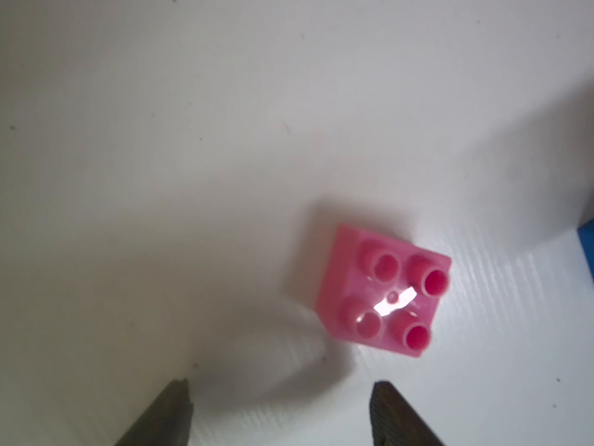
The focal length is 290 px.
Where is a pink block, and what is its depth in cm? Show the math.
Location: (383, 288)
Endpoints: (324, 276), (435, 308)
Apparent span = √((435 - 324)² + (308 - 276)²) = 116 px
Real span ≈ 3.5 cm
Depth = focal length · real span / apparent span = 290 · 3.5 / 116 = 8.8 cm
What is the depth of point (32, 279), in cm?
8.7
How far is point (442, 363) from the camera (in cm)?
11.0
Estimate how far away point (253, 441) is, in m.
0.10
